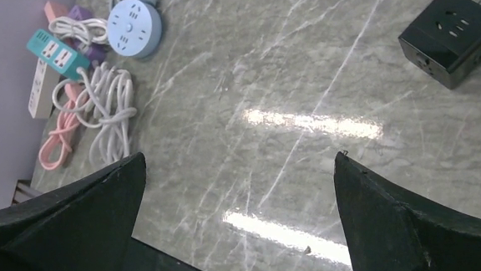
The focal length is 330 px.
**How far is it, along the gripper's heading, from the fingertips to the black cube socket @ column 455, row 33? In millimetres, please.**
158 millimetres

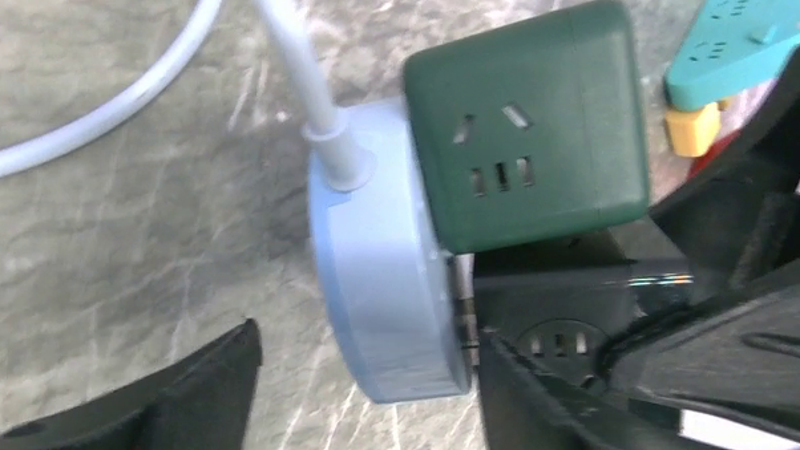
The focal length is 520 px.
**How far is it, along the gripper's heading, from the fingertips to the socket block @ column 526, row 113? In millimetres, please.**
29 millimetres

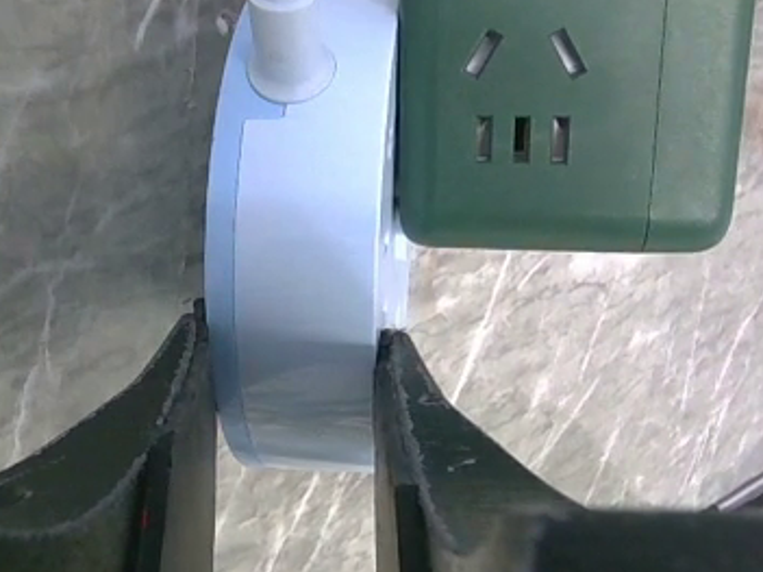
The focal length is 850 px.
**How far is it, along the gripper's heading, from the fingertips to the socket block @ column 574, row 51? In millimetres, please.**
32 millimetres

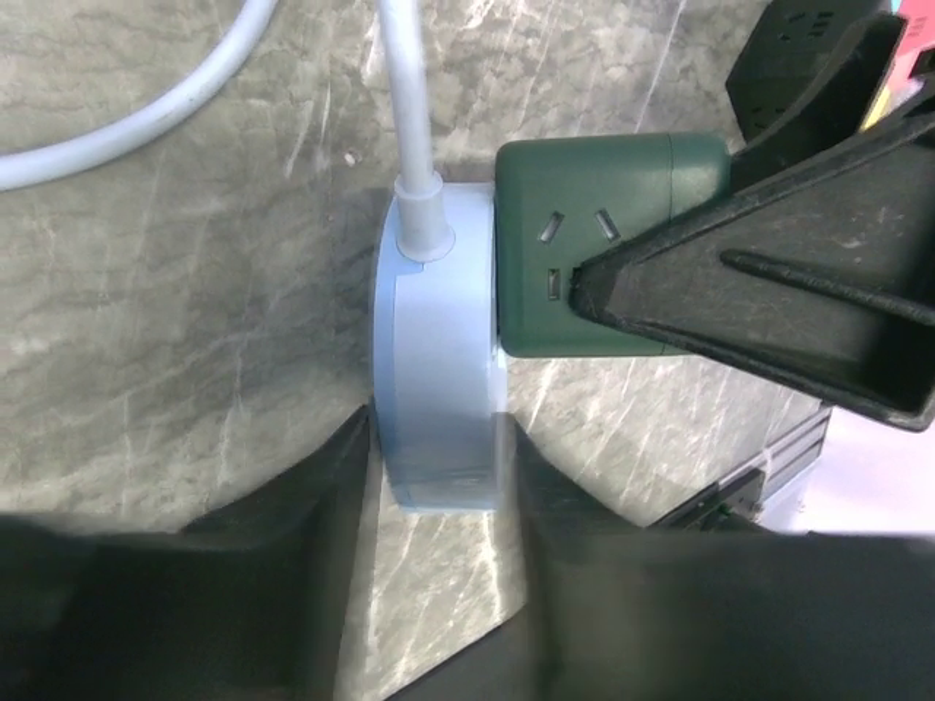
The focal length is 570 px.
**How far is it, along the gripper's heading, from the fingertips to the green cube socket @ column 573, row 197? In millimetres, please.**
37 millimetres

